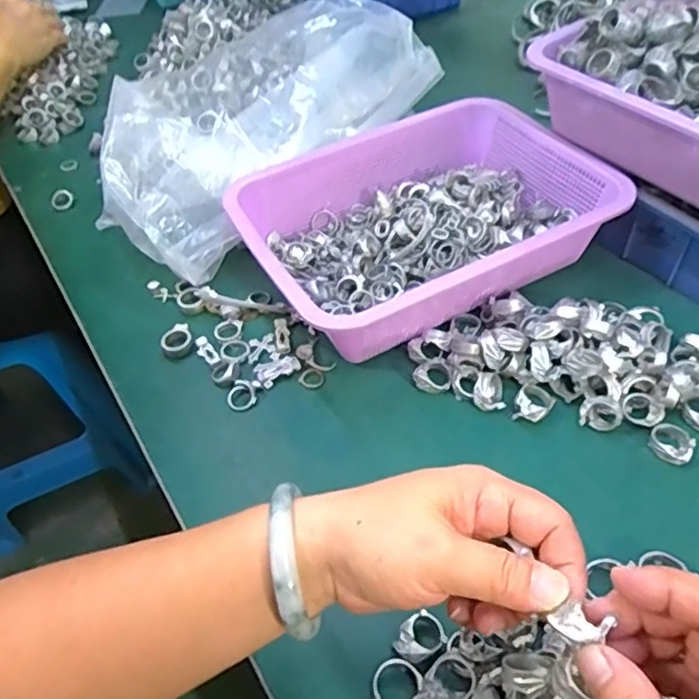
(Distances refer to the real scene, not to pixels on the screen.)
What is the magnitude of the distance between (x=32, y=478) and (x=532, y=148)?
102.2 centimetres

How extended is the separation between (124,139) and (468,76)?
0.455 meters

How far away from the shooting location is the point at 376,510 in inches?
9.98

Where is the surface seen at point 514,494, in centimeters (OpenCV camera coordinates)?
(7.0, 6.2, 25.8)

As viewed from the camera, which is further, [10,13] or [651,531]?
[10,13]

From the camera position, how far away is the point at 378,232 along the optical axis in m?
0.564

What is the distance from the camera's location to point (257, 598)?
26.4cm

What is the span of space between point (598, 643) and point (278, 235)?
44.6 centimetres

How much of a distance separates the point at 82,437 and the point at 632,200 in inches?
38.73

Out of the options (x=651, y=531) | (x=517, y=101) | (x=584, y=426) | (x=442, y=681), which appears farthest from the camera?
(x=517, y=101)

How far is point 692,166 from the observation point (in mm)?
451

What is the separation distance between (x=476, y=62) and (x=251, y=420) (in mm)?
633

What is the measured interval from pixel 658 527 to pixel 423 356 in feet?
0.659

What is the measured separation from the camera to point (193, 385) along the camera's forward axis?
496mm

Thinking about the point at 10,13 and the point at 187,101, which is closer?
the point at 187,101

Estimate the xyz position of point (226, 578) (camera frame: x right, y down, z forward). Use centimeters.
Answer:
(-5.3, 10.0, 26.7)

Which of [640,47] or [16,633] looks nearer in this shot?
[16,633]

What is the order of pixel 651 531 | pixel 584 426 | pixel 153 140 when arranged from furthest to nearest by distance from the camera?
pixel 153 140, pixel 584 426, pixel 651 531

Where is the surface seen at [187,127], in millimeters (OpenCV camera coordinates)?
(-157, -214, 594)

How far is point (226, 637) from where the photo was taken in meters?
0.272

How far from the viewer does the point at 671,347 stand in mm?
470

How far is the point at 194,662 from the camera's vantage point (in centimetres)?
27.9

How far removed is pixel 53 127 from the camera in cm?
79.2
